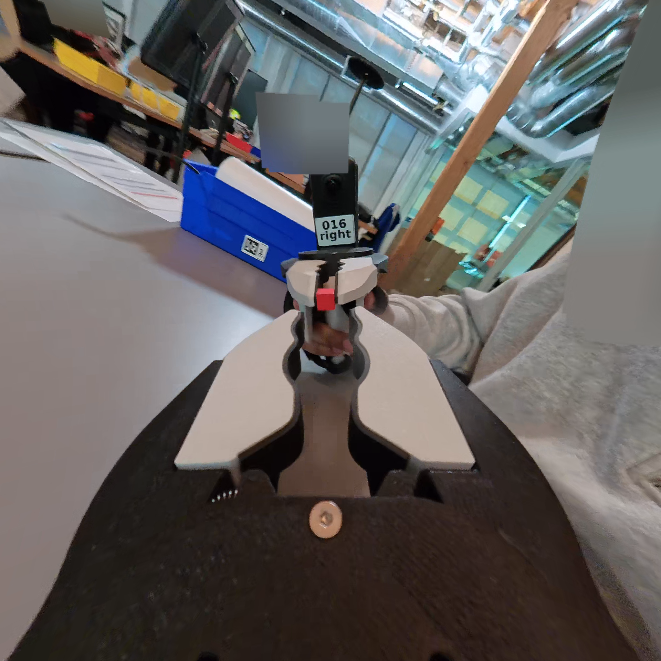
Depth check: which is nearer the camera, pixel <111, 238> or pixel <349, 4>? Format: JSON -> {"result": "pixel <111, 238>"}
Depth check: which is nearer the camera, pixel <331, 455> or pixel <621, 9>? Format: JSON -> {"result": "pixel <331, 455>"}
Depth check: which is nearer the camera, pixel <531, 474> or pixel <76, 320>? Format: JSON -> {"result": "pixel <531, 474>"}
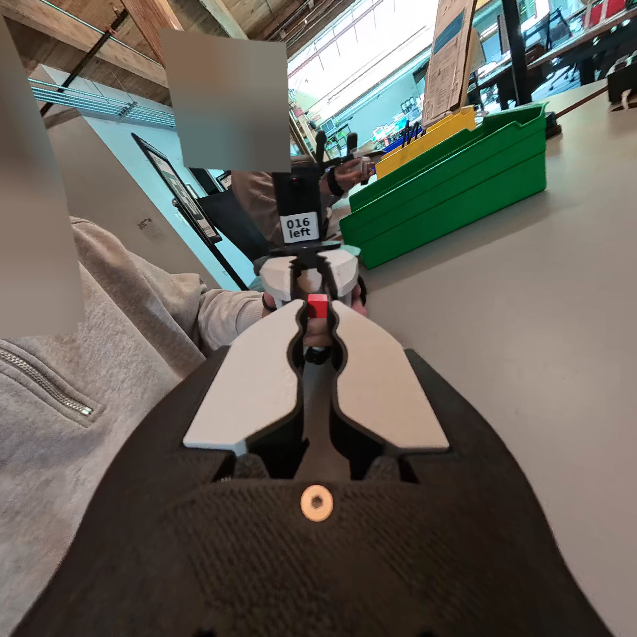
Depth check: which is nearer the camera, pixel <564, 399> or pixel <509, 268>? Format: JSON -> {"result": "pixel <564, 399>"}
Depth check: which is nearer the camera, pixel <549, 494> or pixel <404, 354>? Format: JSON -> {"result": "pixel <404, 354>"}
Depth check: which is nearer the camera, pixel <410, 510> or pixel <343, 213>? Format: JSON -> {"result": "pixel <410, 510>"}
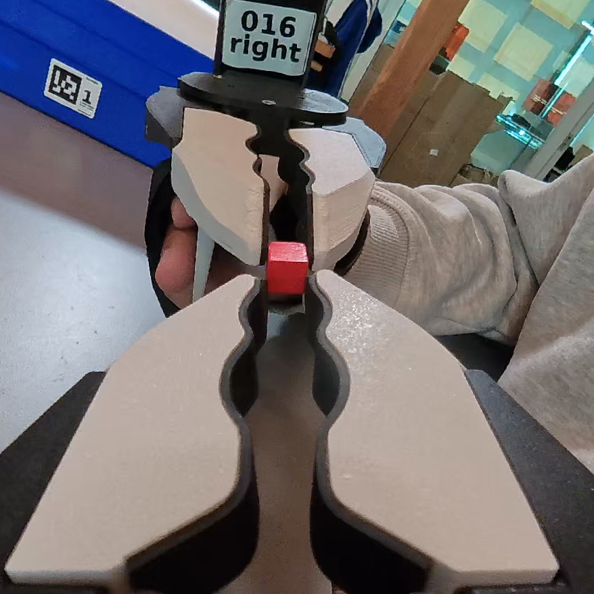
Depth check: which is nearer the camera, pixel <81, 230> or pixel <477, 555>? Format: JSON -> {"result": "pixel <477, 555>"}
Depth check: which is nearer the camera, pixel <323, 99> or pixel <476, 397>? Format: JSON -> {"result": "pixel <476, 397>"}
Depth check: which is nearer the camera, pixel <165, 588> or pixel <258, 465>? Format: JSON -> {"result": "pixel <165, 588>"}
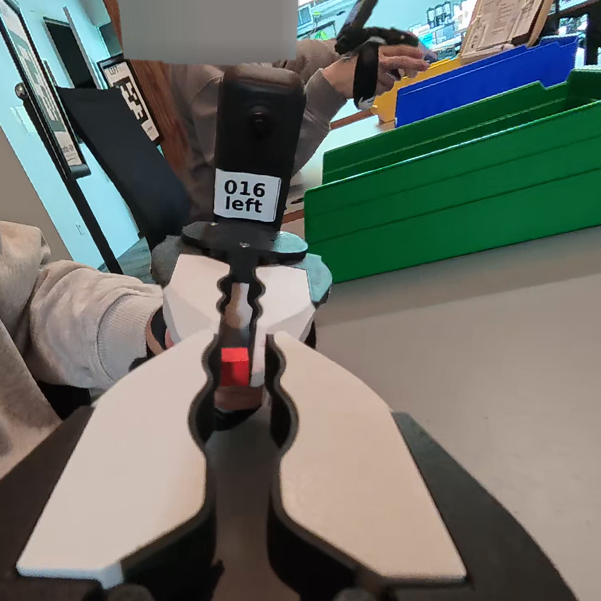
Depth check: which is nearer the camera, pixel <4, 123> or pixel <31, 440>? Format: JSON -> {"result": "pixel <31, 440>"}
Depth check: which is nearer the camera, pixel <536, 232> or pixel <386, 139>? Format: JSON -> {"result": "pixel <536, 232>"}
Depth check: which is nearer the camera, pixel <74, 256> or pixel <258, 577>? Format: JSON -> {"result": "pixel <258, 577>"}
